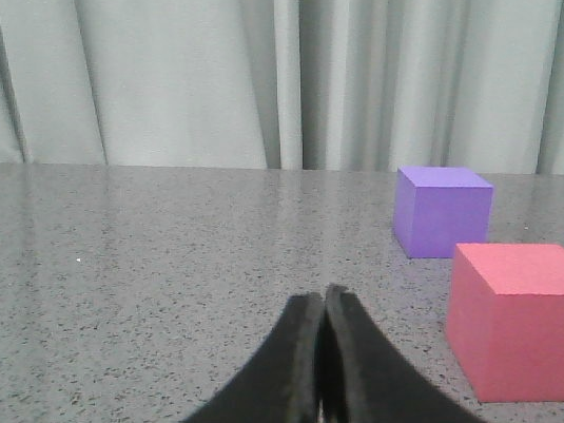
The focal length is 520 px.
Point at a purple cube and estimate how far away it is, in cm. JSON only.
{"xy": [443, 204], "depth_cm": 39.7}
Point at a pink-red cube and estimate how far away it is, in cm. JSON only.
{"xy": [532, 315], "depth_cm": 23.7}
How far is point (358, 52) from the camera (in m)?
0.638
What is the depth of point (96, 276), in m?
0.362
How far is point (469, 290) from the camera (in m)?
0.267
